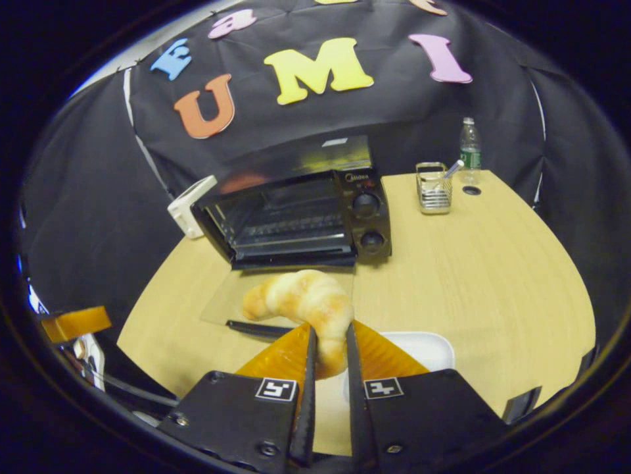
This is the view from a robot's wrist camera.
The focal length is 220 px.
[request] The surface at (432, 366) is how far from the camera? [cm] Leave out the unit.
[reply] 19.2
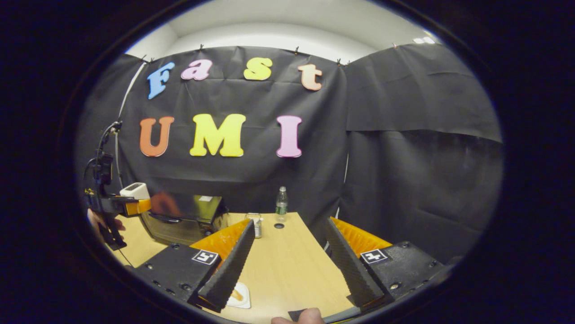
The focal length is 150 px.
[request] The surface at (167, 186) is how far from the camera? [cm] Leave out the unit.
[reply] 71.8
